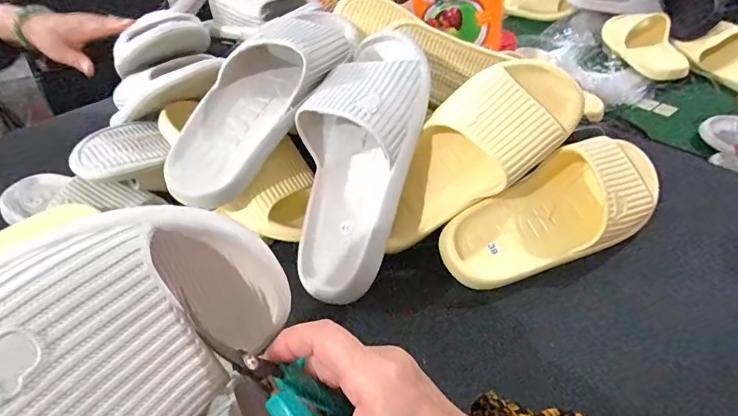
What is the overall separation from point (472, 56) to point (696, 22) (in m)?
0.868

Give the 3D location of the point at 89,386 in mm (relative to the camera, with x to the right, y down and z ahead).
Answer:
(-116, 74, 185)

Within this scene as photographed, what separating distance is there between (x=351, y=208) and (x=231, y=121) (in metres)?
0.160

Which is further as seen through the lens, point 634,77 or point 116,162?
point 634,77

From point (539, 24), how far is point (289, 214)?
108.0cm

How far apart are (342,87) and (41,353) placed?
33.7 cm

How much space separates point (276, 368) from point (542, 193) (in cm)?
33.6

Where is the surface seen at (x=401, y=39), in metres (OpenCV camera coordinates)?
(0.034, -0.179, 0.479)

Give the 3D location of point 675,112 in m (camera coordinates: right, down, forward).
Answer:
(0.569, -0.178, 0.864)

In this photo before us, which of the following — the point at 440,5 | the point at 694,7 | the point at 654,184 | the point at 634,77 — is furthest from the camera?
the point at 694,7

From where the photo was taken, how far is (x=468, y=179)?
0.445 metres

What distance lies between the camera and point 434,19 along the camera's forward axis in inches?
32.45

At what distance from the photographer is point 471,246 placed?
1.440ft

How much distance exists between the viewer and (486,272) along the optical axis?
0.431 metres

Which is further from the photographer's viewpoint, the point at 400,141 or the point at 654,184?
the point at 654,184

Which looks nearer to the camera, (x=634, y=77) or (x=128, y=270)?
(x=128, y=270)

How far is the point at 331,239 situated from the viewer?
44.0 cm

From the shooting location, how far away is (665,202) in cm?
50.0

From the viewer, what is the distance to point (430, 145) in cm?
46.0

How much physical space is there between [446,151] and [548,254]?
5.52 inches

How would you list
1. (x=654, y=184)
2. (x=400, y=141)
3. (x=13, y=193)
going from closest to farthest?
(x=400, y=141) < (x=654, y=184) < (x=13, y=193)

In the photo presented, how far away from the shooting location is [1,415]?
0.165m

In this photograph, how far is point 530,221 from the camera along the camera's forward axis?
0.463 m
